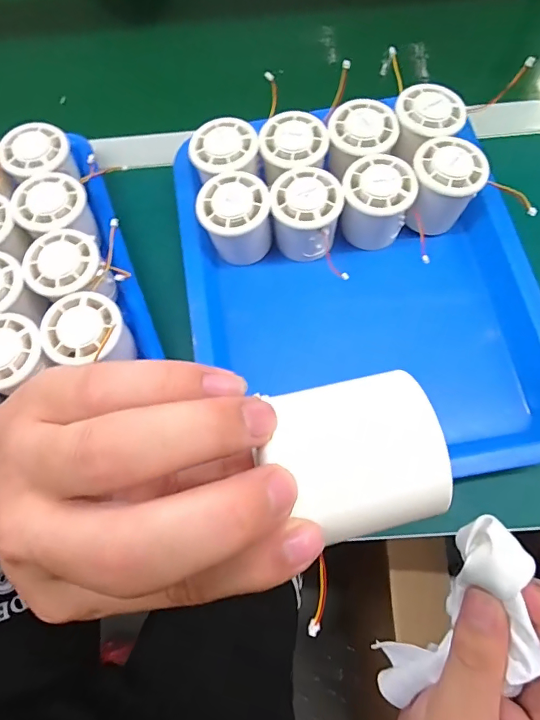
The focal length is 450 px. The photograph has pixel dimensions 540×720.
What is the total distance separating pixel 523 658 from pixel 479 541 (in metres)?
0.050

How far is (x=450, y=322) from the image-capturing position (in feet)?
1.213

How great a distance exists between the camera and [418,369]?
0.376 metres

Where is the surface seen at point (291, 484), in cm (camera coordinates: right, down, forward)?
(0.6, 3.5, 12.7)

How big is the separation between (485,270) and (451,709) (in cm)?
29.3

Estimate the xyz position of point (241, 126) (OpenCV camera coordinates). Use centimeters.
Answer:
(-2.4, -19.6, 37.9)

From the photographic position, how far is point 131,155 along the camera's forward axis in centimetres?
44.6

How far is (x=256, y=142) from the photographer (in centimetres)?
36.9

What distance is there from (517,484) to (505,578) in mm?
176

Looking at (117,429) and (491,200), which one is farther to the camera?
(491,200)

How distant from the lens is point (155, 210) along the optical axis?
1.445ft

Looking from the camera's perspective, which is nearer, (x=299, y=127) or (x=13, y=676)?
(x=299, y=127)

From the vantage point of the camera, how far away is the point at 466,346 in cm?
36.2

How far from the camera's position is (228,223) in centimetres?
34.8

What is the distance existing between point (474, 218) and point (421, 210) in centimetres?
4.8

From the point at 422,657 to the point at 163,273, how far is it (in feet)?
1.155

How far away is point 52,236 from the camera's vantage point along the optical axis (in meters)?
0.353

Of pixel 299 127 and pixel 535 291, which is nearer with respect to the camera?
pixel 535 291

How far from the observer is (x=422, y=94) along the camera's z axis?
1.221ft

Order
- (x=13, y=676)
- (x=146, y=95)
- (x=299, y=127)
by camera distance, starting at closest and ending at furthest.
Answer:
1. (x=299, y=127)
2. (x=13, y=676)
3. (x=146, y=95)

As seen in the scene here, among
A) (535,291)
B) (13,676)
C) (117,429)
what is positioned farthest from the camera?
(13,676)

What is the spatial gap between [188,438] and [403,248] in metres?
0.329

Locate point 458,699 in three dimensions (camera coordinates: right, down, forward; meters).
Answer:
(0.080, 0.143, 0.190)
